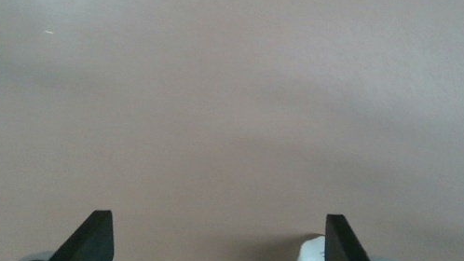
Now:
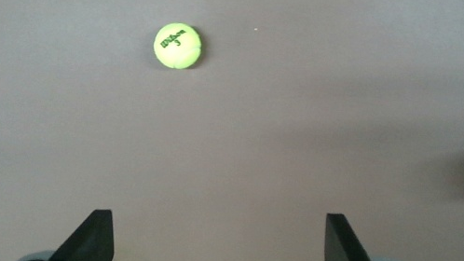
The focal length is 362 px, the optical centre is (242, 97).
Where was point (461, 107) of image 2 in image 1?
[263, 190]
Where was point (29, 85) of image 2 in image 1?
out of view
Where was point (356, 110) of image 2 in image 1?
[145, 161]
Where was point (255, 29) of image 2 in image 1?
[48, 32]
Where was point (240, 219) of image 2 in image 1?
out of view
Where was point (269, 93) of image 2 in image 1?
[46, 112]
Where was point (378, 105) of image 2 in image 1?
[172, 163]
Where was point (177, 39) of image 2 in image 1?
out of view
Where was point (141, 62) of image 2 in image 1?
out of view
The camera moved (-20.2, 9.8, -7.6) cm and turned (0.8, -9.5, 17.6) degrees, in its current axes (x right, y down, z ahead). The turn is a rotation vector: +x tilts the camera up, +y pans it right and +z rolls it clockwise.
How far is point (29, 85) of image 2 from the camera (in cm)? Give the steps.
Match in image 1: out of view, so can't triangulate
Estimated depth ≈ 58.2 cm
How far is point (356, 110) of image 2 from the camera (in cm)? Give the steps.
Match in image 1: (145, 161)
Lens distortion: small
With the camera's turn undone = (145, 161) rotated by (-0.8, 9.5, -17.6) degrees = (230, 181)
Parallax in x = 230 − 356 = -126 px
Pixels from centre = 230 − 242 = -12 px
Depth = (focal length × move right − pixels from centre × move ahead) ÷ parallax = (362 × (-20.2) − (-12) × (-7.6)) ÷ (-126) = (-7312.4 − 91.2) ÷ (-126) = -7403.6 ÷ (-126) = 58.8 cm
